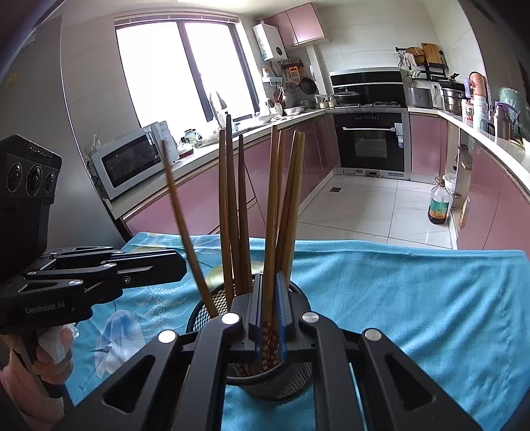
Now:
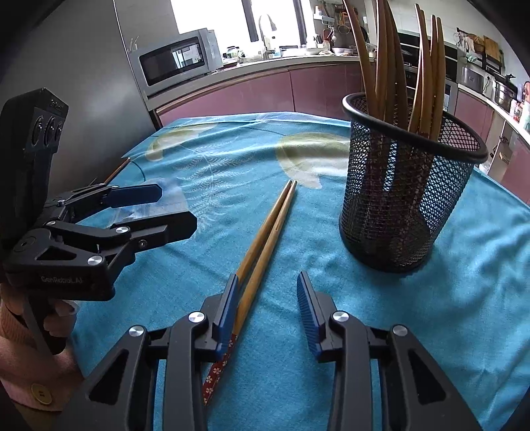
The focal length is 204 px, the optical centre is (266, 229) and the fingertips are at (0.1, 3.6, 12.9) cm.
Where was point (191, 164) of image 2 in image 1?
[145, 301]
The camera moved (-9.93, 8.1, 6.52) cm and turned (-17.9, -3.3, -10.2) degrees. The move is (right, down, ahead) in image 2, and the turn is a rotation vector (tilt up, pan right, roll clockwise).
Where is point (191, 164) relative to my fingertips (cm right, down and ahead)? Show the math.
Same point in image 1: (145, 301)
Lens distortion: too large to triangulate
Estimated depth ≈ 26.3 cm
Right of the camera ≈ -10.5 cm
Down from the camera ≈ -9.2 cm
From the fingertips = (right, down, depth) − fingertips = (-10.5, -9.2, 26.3) − (0.1, 3.6, 12.9) = (-10.6, -12.8, 13.4) cm
Would closing now pinch that exact spot? no
